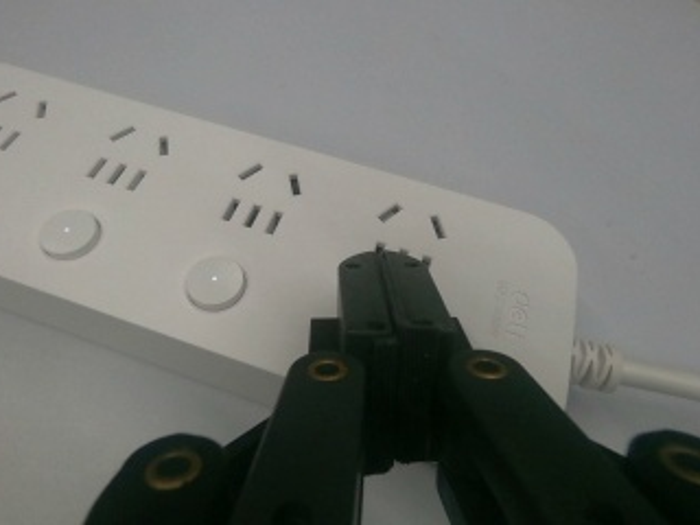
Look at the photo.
Panning which way, right or left, would be sensible if you want the power strip centred in the shot?
left

Suppose the image is cut in two down the middle and only the left piece is saved. Is the button at pixel (x=217, y=281) in the saved piece?
yes

Relative to the power strip, is the camera's pointing error a rightward one?
yes

